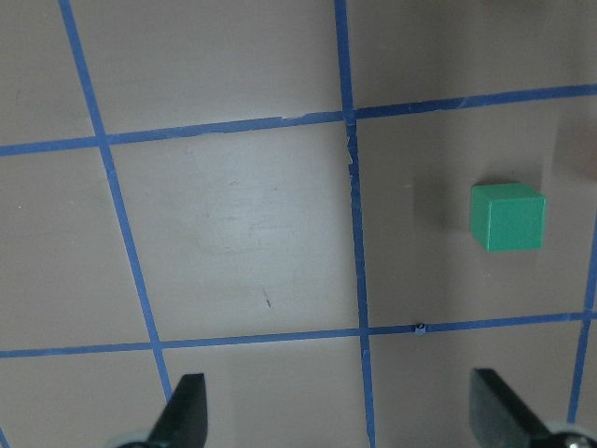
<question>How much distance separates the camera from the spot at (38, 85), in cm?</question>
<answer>40.3 centimetres</answer>
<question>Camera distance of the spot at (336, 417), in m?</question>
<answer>0.529 metres</answer>
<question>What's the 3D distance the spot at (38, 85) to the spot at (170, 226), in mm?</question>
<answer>177 millimetres</answer>
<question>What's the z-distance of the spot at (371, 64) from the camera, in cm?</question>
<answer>38.5 centimetres</answer>
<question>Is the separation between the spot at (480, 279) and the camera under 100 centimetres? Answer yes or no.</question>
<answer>yes</answer>
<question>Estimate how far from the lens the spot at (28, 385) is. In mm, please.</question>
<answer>530 millimetres</answer>
